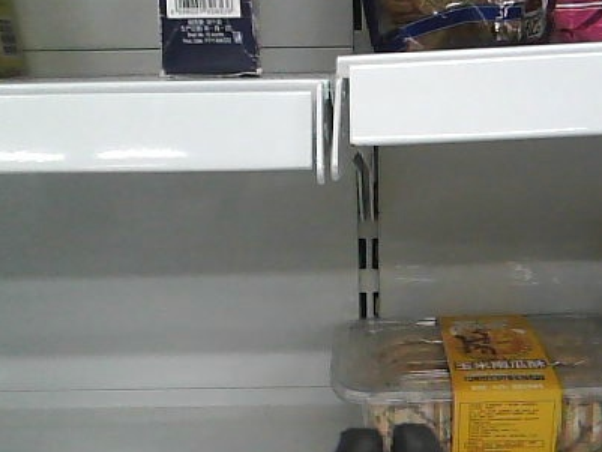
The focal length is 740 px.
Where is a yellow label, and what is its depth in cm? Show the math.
Location: (508, 394)
Endpoints: (454, 405), (562, 394)
Size in the image = √((562 − 454)² + (405 − 394)²) = 109 px
Real size ≈ 7.3 cm
Depth = focal length × real size / size in the image = 740 × 7.3 / 109 = 49.6 cm
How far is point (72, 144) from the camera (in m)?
0.272
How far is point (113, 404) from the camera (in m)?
0.689
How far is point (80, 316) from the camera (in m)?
0.668
